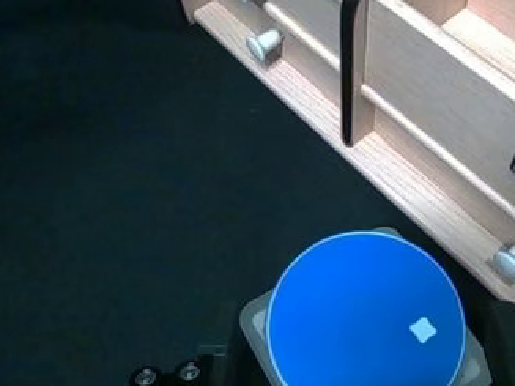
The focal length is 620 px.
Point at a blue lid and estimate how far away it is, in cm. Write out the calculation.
Position in the image: (364, 326)
Edges: (266, 330), (465, 330)
Apparent size = 465 - 266 = 199 px
Physical size ≈ 5.3 cm
Depth = focal length * physical size / apparent size = 620 * 5.3 / 199 = 16.5 cm
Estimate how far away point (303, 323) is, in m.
0.169
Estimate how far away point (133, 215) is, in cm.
24.8
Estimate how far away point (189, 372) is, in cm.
13.8
